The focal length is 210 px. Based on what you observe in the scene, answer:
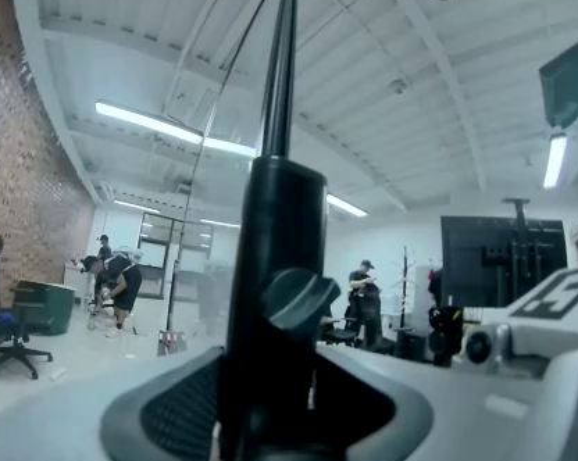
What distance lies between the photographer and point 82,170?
90.59 inches

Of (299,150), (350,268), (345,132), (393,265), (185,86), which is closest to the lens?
(185,86)

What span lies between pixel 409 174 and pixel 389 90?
153.5cm

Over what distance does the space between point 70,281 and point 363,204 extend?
5.538 meters

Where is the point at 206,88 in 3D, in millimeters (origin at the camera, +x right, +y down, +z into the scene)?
(-710, -1329, 1630)

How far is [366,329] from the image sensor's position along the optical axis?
1.874m

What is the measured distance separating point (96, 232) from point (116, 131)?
8.043ft

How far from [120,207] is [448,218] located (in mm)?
5200

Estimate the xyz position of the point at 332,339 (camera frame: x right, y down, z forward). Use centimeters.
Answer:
(53.4, 124.6, 224.1)

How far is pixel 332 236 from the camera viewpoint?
14.856 feet

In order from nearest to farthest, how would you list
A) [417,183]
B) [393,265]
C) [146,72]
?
[146,72] → [417,183] → [393,265]

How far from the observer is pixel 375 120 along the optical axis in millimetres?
1960

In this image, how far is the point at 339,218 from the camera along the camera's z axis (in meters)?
4.476

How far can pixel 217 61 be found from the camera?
1.375 m

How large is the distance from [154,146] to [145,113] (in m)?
1.020

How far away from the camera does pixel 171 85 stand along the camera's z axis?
53.47 inches

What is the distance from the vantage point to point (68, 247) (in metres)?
2.293

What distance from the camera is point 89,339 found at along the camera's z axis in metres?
1.486

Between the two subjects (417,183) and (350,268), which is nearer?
(417,183)

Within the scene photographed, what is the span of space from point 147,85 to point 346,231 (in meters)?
4.024

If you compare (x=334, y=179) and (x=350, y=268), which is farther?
(x=350, y=268)

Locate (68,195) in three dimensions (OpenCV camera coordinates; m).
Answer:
(-3.147, -0.593, 2.034)

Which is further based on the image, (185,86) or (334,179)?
(334,179)
